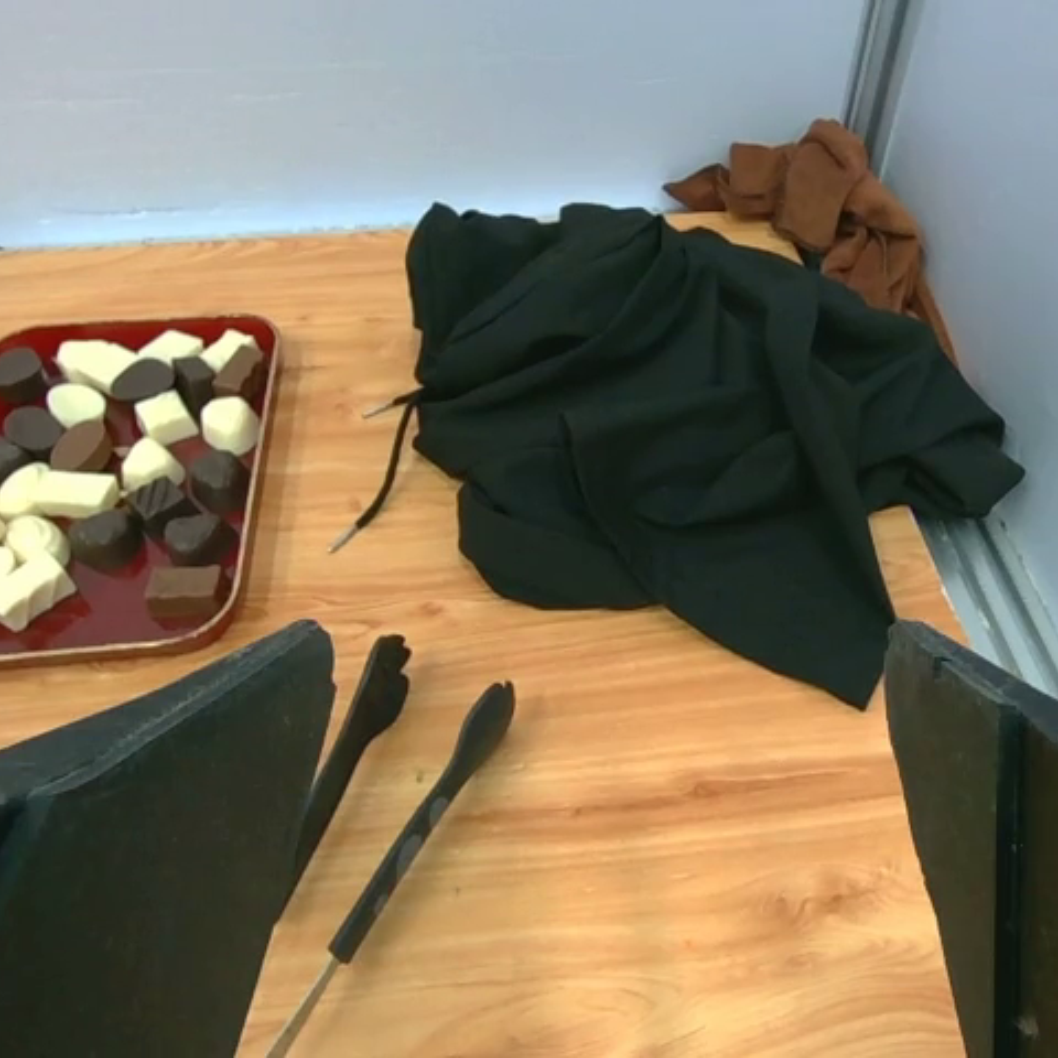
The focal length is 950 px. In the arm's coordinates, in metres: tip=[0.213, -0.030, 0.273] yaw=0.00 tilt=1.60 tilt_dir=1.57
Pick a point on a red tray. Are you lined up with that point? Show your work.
Red tray: pixel (98, 627)
Spot straight below the gripper: (592, 1057)
Error right in the image ~ -0.244 m
Error up in the image ~ 0.178 m
Image right, in the arm's axes = (cos(yaw), sin(yaw)) = (cos(0.00), sin(0.00)) = (1.000, 0.000)
Image up, in the arm's axes = (-sin(yaw), cos(yaw)) = (0.000, 1.000)
Move = error right * image right + error up * image up = -0.244 * (1.000, 0.000) + 0.178 * (0.000, 1.000) = (-0.244, 0.178) m
Target = tip + move = (0.213, -0.030) + (-0.244, 0.178) = (-0.031, 0.148) m
Length of the move = sqrt((-0.244)**2 + 0.178**2) = 0.302 m
Lined up (within 0.02 m)? 0.302 >= 0.02, so no
